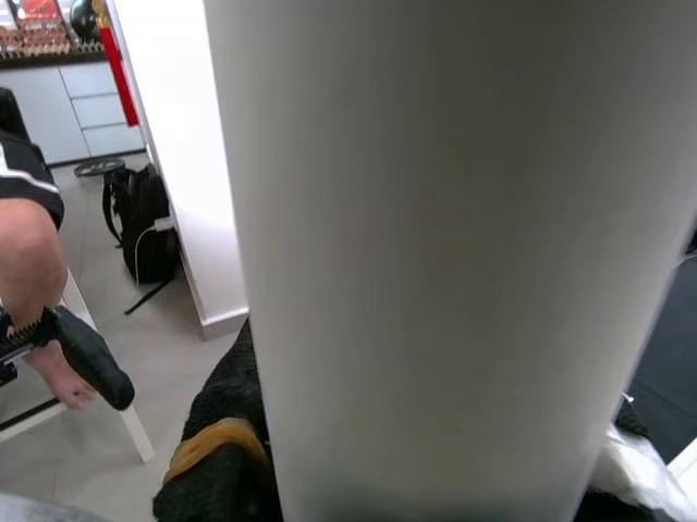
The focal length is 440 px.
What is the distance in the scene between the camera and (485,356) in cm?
5.2

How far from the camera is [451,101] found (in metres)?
0.04

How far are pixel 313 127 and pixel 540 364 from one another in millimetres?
38

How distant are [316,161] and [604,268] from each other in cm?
3.4

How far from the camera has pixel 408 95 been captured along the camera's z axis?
0.04 metres

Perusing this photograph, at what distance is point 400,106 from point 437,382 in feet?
0.11

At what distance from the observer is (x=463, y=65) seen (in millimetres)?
43

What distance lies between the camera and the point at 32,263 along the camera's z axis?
0.72 meters

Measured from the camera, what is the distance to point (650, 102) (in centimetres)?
4.4

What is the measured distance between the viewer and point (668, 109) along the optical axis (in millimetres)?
44

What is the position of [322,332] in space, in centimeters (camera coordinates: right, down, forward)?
(-0.3, 1.0, 5.5)

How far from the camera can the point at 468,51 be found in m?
0.04

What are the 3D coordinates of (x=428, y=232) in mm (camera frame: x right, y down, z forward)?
(9, -2, 48)

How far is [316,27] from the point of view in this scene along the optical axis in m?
0.04

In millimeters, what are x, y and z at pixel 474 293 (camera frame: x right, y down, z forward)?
(14, 4, 49)

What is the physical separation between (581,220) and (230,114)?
0.140 feet
